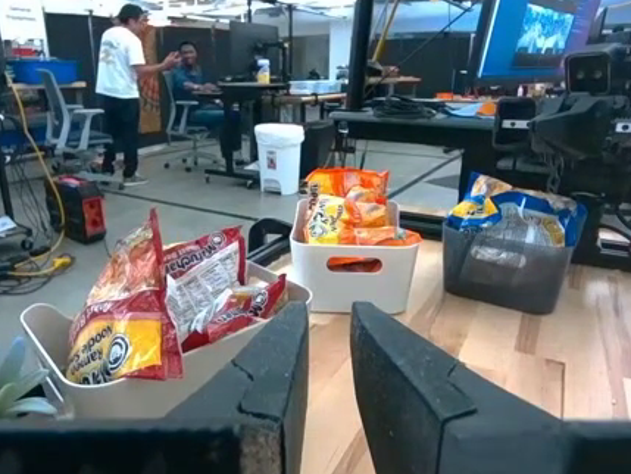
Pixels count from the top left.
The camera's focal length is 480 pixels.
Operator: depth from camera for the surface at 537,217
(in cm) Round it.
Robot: 51 cm.
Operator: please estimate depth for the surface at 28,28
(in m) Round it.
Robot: 4.22 m.
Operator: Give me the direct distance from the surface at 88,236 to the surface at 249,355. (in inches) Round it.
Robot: 132 in.
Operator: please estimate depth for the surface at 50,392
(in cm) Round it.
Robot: 27 cm.
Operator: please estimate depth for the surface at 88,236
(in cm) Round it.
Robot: 307 cm.
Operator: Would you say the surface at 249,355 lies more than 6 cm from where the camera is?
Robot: Yes.
